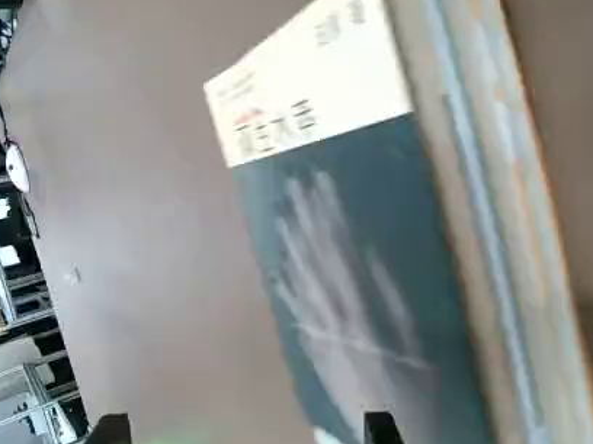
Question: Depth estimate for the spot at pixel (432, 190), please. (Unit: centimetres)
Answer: About 18.9 cm

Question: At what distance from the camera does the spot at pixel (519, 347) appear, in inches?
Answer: About 8.1 in

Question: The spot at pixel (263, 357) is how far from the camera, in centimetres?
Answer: About 49.5 cm

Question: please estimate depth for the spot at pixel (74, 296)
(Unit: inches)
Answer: About 56.0 in

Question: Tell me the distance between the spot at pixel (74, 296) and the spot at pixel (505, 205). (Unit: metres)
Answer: About 1.393 m

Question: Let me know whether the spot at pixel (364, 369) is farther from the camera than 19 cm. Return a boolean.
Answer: True

